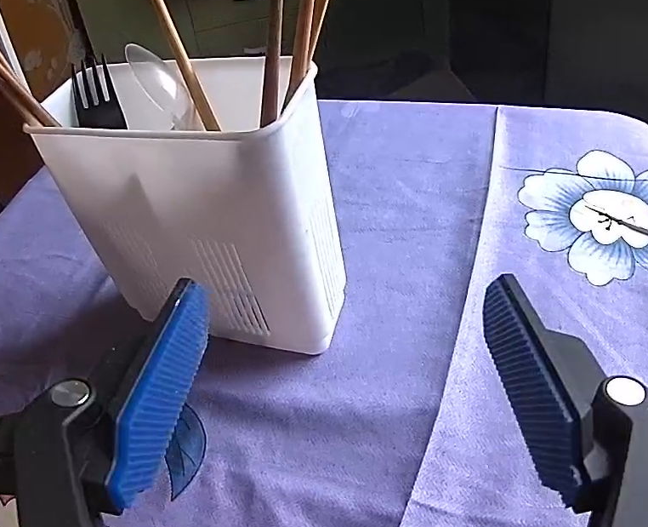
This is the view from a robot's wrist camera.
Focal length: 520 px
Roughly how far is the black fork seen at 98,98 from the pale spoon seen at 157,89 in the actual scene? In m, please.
0.038

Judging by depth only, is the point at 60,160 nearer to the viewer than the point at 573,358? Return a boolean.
false

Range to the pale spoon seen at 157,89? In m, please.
0.248

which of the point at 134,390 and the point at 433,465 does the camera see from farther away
point at 433,465

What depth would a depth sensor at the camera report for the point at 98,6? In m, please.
1.571

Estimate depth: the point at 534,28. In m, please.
1.071

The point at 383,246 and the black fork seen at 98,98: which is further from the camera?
point at 383,246

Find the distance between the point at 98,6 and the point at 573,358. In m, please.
1.933

